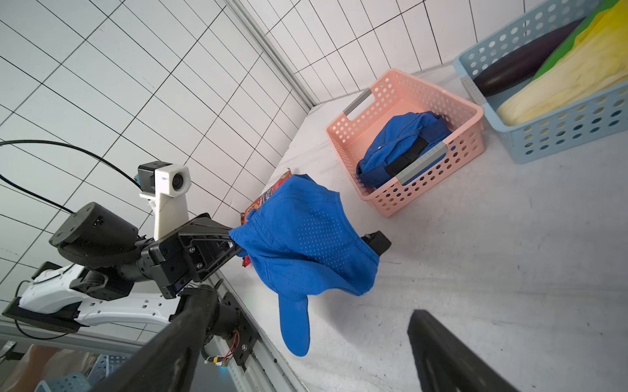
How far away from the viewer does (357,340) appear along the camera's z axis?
1.137 feet

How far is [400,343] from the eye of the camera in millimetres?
307

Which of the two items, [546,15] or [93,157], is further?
[93,157]

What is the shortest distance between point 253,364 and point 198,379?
0.653 ft

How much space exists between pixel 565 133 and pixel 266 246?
1.273 ft

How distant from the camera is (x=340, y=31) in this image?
0.645 meters

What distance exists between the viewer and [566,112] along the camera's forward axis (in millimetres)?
254

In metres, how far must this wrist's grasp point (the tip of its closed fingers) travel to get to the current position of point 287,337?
0.184

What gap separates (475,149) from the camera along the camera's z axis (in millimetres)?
356

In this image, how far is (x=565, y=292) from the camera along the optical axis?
23.3 cm

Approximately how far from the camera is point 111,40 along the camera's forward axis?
0.573 meters

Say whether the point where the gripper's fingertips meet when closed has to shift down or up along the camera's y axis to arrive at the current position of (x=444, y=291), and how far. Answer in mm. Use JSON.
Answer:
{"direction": "down", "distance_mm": 73}

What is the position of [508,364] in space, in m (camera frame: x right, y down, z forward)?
(0.218, 0.168, 0.234)

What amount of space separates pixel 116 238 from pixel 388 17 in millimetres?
705

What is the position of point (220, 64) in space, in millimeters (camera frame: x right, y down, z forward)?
(-285, -416, 744)

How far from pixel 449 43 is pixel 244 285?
77.9 cm

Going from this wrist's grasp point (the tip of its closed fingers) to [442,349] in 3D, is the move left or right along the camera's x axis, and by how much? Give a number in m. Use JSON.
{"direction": "right", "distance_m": 0.046}

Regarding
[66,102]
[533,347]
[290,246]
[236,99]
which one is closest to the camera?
[290,246]

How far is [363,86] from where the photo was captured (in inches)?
29.82

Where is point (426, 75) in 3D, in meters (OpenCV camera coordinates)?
(0.304, -0.281, 0.549)

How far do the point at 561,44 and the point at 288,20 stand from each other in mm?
661

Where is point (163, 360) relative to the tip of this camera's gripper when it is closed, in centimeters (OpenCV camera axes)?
(-4.5, -0.2, -2.6)

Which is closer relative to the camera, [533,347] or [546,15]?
[533,347]

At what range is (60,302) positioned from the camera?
0.380 m

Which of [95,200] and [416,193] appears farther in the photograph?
[95,200]

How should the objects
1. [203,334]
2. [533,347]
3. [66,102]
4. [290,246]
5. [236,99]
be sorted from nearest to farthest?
[203,334] < [290,246] < [533,347] < [66,102] < [236,99]

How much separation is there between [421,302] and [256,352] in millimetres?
353
